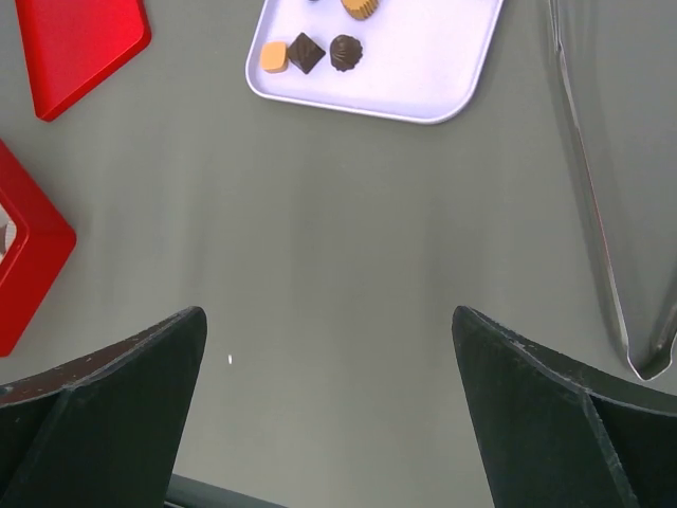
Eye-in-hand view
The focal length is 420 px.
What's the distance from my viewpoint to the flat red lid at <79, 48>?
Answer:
52.4 centimeters
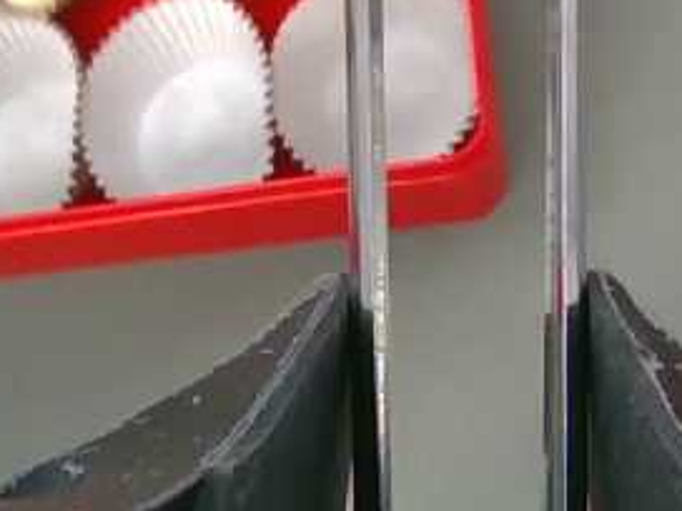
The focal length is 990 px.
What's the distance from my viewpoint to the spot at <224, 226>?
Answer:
31.4 centimeters
